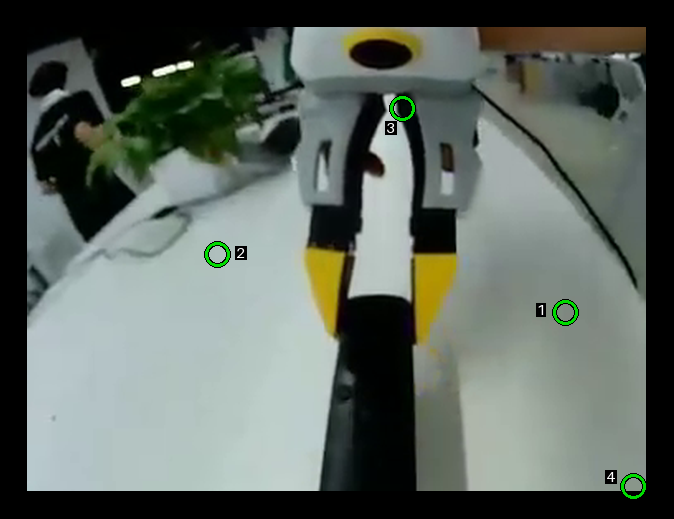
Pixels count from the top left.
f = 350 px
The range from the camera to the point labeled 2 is 443 mm.
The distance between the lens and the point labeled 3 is 179 mm.
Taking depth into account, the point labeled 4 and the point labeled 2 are 474 mm apart.
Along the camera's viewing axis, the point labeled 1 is 208 mm out.
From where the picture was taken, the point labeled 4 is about 100 mm away.
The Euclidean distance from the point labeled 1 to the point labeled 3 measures 174 mm.
